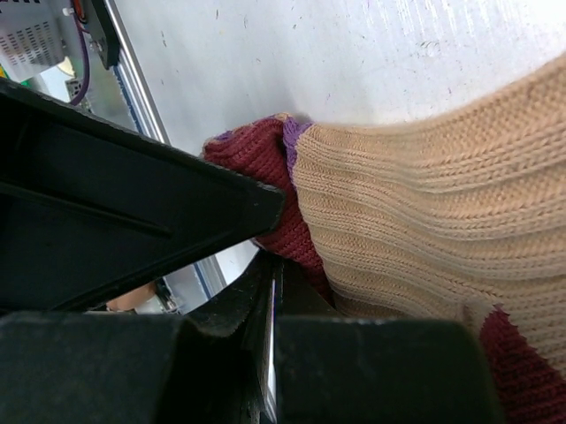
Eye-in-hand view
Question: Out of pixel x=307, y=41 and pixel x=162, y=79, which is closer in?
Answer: Pixel x=307, y=41 sits closer.

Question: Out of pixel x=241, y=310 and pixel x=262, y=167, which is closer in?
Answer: Pixel x=241, y=310 sits closer.

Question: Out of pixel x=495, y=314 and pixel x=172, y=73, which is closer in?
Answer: Pixel x=495, y=314 sits closer.

